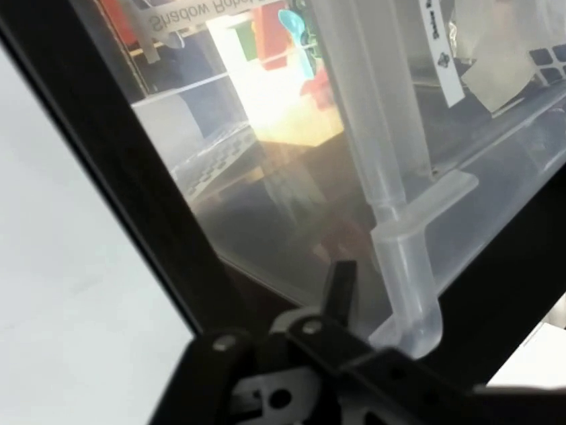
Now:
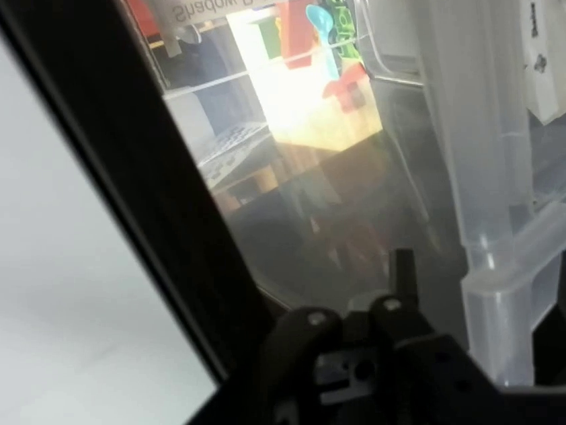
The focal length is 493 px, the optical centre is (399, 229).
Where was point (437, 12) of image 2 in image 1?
[329, 27]
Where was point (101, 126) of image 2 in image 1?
[81, 118]
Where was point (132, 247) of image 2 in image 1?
[107, 205]
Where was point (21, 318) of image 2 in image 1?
[30, 255]
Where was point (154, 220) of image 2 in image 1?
[122, 185]
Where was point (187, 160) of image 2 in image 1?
[144, 142]
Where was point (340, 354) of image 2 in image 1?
on the gripper
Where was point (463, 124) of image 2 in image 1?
[359, 110]
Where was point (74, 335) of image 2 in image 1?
[69, 270]
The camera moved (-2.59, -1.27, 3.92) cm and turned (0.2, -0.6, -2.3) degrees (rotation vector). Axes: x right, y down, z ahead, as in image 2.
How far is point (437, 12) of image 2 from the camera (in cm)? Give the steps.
In image 1: (329, 27)
Lens distortion: small
Corrected for the turn = (329, 27) rotated by (-0.2, 0.6, 2.3) degrees = (342, 27)
Parallax in x = 342 − 437 = -95 px
Pixels from centre = 342 − 399 = -57 px
Depth = (focal length × move right − pixels from centre × move ahead) / parallax = (493 × (-2.59) − (-57) × 3.92) / (-95) = (-1276.87 − (-223.44)) / (-95) = -1053.43 / (-95) = 11.1 cm
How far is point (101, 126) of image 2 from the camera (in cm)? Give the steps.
In image 1: (81, 118)
Lens distortion: small
Corrected for the turn = (81, 118) rotated by (-0.2, 0.6, 2.3) degrees = (93, 108)
Parallax in y = 108 − 126 = -18 px
Pixels from centre = 108 − 229 = -121 px
Depth = (focal length × move down − pixels from centre × move ahead) / parallax = (493 × (-1.27) − (-121) × 3.92) / (-18) = (-626.11 − (-474.32)) / (-18) = -151.79 / (-18) = 8.4 cm
